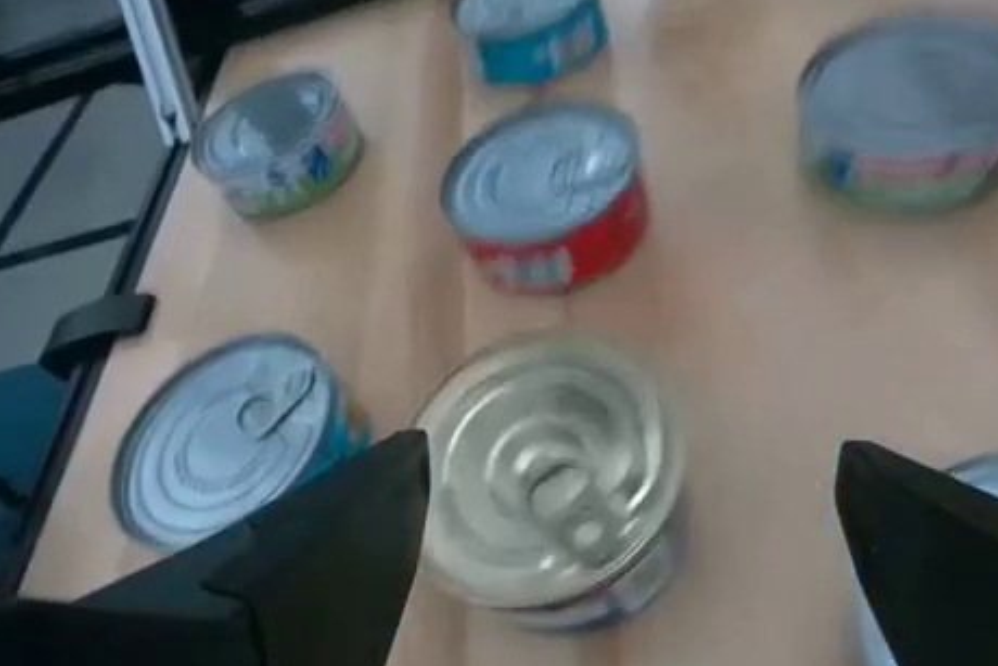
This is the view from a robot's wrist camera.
Question: In this image, is the red-labelled can near (547, 194) less than 10 centimeters from the tips of the fingers? (yes/no)
Answer: No.

